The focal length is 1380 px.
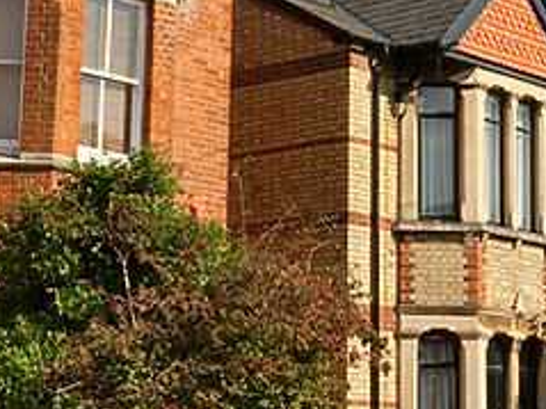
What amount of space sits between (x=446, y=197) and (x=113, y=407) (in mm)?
10004

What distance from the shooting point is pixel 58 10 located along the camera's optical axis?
13.7 m

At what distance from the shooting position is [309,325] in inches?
358

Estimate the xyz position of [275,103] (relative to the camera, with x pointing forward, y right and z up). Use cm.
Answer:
(1826, 4, 131)

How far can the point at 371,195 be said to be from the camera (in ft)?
57.5

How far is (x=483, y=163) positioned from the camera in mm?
18115

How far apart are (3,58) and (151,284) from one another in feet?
16.0

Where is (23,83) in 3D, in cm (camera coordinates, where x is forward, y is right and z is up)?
(1372, -243, 118)

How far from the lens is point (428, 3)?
18.9 meters

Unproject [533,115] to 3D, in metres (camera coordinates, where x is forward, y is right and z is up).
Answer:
(19.35, 3.66, 1.24)

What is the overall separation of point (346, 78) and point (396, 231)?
80.7 inches

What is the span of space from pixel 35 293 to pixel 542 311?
10.3 meters

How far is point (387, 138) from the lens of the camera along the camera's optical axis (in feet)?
58.5

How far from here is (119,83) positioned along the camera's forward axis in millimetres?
14429

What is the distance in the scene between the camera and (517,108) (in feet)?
62.5

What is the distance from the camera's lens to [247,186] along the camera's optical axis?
1848 centimetres

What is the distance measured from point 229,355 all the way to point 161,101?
6009 millimetres

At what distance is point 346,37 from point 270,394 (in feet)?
30.3
